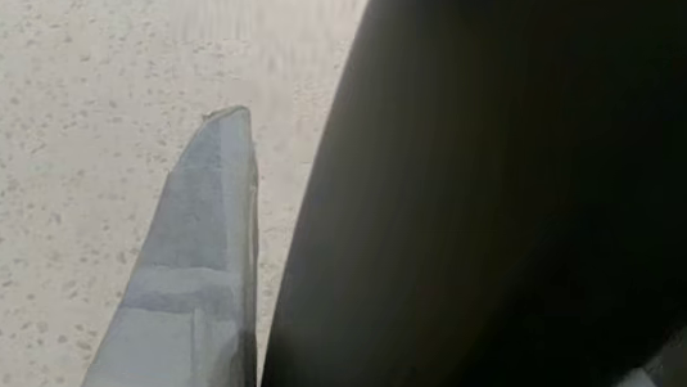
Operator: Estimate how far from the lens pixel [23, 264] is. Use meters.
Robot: Approximately 0.326 meters
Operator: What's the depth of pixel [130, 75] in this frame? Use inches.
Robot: Approximately 15.4 inches
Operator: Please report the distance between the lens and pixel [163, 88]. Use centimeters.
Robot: Approximately 38.8 centimeters
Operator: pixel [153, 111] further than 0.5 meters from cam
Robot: No
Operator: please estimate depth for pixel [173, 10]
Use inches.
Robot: Approximately 16.6 inches
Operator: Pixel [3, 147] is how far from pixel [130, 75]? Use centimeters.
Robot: Approximately 6.9 centimeters
